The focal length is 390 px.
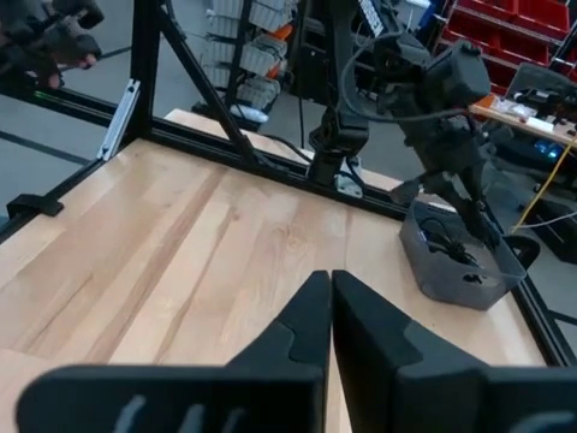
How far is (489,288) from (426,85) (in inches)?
11.78

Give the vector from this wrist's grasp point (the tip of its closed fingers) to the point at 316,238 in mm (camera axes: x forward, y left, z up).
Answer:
(510, -34, -16)

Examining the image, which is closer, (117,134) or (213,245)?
(213,245)

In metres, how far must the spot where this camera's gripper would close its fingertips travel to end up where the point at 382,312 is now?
0.032

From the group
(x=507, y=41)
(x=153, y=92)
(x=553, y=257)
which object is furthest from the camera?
(x=507, y=41)

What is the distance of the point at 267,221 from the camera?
0.619m

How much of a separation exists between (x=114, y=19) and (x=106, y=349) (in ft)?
13.745

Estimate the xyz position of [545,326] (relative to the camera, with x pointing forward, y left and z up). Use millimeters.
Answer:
(572, -381, -163)

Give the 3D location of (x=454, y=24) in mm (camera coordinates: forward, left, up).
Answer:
(3557, -1528, 1759)

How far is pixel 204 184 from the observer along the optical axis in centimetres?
65.6

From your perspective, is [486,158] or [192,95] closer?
[486,158]

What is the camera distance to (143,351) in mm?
383

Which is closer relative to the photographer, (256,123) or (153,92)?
(153,92)

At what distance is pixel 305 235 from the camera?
0.617 m

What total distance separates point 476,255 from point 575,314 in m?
1.955

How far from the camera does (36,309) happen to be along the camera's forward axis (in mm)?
387

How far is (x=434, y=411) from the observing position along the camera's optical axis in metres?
0.045

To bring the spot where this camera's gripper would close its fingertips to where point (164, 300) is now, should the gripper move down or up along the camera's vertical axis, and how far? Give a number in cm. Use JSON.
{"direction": "down", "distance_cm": 7.5}

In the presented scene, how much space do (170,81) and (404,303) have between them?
9.557ft

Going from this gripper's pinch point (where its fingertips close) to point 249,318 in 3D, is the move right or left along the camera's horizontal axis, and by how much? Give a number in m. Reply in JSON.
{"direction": "left", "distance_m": 0.056}

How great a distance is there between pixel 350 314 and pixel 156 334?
36.8 cm

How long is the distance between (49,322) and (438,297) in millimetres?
494

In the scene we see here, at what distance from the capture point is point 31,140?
77.27 inches

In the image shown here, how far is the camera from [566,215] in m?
2.698

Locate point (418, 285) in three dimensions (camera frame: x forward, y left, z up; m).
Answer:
(0.588, -0.197, -0.105)

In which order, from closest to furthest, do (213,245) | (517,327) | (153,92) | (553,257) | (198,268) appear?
1. (198,268)
2. (213,245)
3. (517,327)
4. (153,92)
5. (553,257)

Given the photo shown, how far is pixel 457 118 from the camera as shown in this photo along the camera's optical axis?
0.499m
